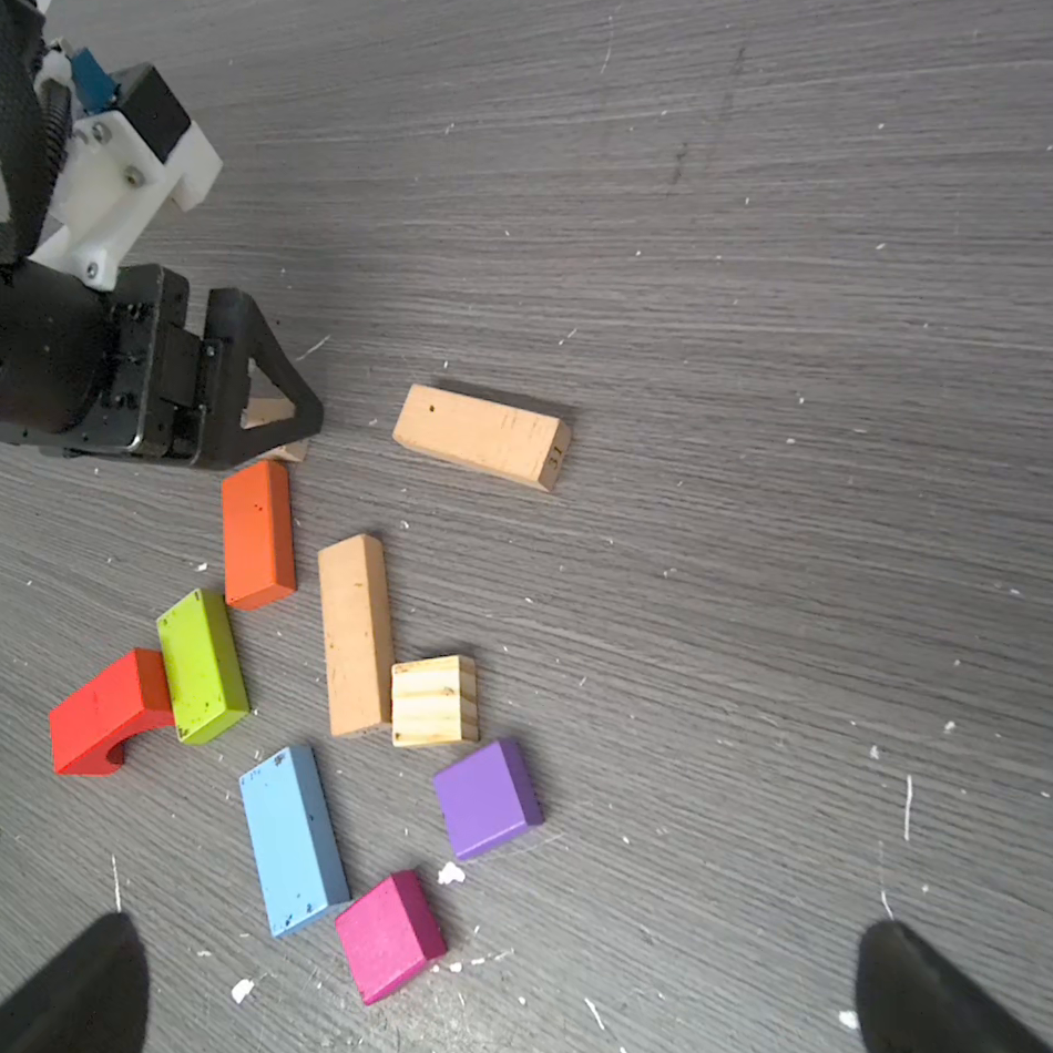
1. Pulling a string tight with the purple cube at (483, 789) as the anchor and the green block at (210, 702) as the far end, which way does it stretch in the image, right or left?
Left.
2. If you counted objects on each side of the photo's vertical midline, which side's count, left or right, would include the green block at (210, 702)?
Left.
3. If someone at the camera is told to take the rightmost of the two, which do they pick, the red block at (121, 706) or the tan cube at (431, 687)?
The tan cube.
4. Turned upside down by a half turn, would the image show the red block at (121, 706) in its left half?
No.
